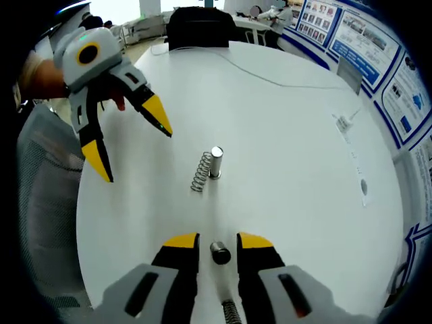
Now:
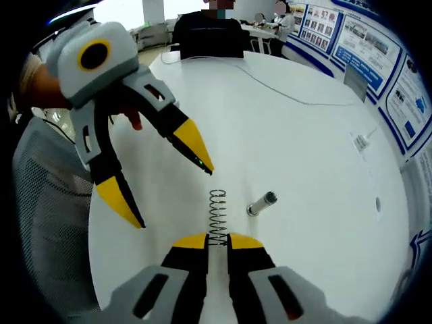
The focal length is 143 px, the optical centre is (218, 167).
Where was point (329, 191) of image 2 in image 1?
[303, 166]
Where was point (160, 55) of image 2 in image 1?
[151, 47]
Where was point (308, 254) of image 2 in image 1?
[277, 227]
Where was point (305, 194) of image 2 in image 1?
[274, 165]
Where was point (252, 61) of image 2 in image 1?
[236, 50]
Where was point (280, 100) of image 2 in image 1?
[258, 83]
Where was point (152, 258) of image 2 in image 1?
[126, 220]
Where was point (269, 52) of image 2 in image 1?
[264, 44]
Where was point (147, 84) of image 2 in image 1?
[127, 72]
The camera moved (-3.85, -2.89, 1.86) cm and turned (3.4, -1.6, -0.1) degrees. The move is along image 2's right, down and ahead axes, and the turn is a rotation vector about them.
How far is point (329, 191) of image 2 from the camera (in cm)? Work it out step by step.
In image 1: (303, 166)
Lens distortion: too large to triangulate
Depth by eye ≈ 18.1 cm
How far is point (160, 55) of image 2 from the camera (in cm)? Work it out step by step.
In image 1: (151, 47)
Lens distortion: too large to triangulate
Depth by eye ≈ 40.9 cm
